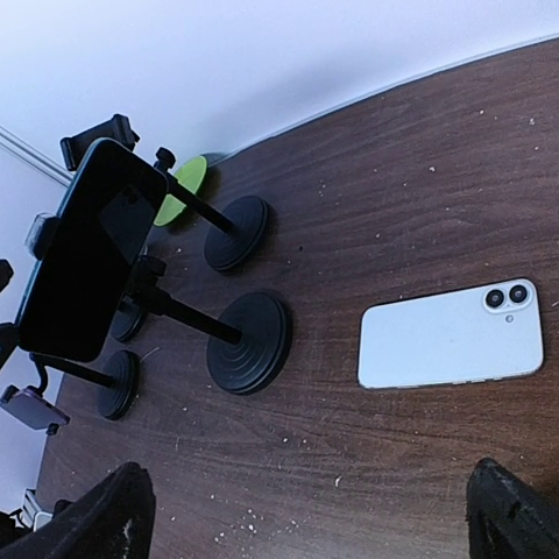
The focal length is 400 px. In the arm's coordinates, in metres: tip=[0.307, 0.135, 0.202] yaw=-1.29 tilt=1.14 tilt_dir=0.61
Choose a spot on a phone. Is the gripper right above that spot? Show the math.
Phone: at (475, 334)
Where the gripper would land: (479, 492)
Gap right in the picture ≈ 0.020 m
Gap up in the picture ≈ 0.110 m
Picture right, in the arm's axes = (cos(yaw), sin(yaw)) = (cos(-1.29), sin(-1.29)) = (0.277, -0.961)
Picture up, in the arm's axes = (-sin(yaw), cos(yaw)) = (0.961, 0.277)
Move = gap right * picture right + gap up * picture up = 0.020 * (0.277, -0.961) + 0.110 * (0.961, 0.277) = (0.111, 0.011) m
New position = tip + move = (0.307, 0.135) + (0.111, 0.011) = (0.418, 0.146) m
Length of the move = sqrt(0.111^2 + 0.011^2) = 0.112 m
Lined up (within 0.02 m)? 0.112 >= 0.02, so no
